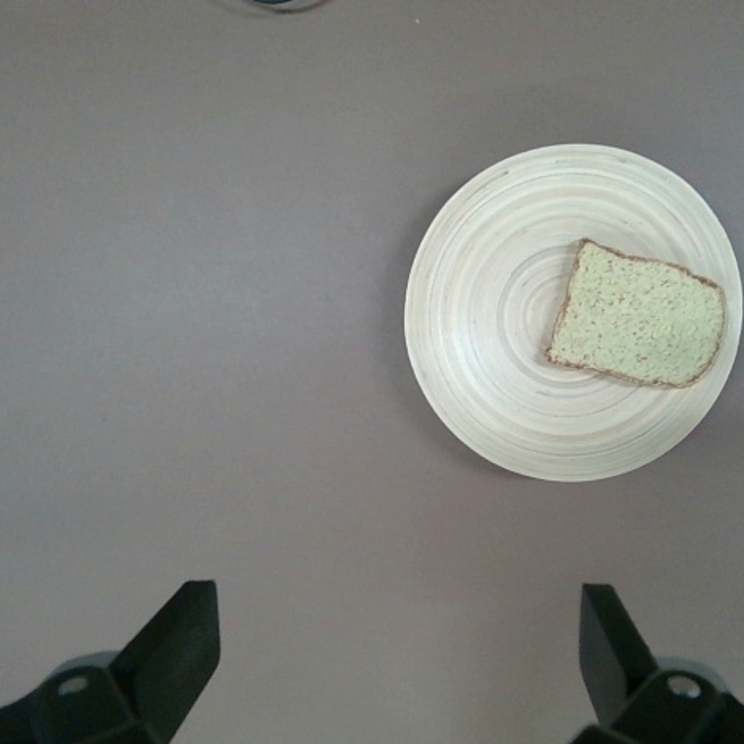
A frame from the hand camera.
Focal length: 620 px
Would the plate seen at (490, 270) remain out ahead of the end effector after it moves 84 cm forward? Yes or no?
no
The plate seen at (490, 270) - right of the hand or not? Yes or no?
yes
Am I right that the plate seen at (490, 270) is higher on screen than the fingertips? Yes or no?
yes
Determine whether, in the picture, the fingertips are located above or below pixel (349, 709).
above
